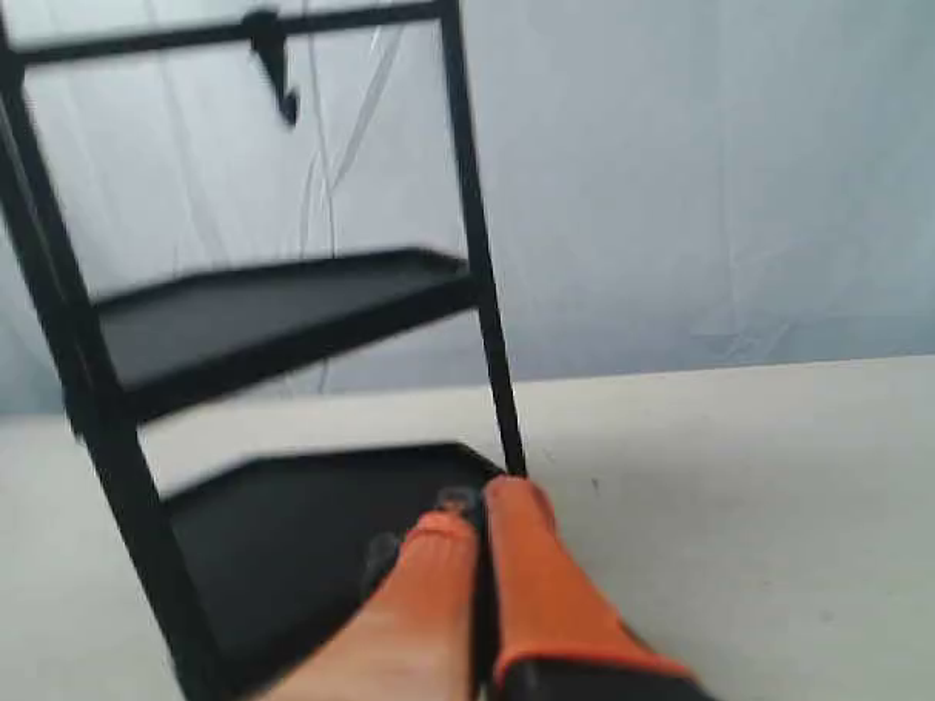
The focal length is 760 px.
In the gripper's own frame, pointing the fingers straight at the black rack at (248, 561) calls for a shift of 6.3 inches to the left and 9.9 inches down.
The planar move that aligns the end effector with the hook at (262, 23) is 4.0 inches to the left and 3.3 inches up.
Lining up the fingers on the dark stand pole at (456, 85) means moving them 0.6 inches to the left and 2.2 inches up.
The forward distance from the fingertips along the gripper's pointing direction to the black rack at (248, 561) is 13.2 inches.
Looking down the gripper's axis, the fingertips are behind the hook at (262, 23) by 11.0 inches.
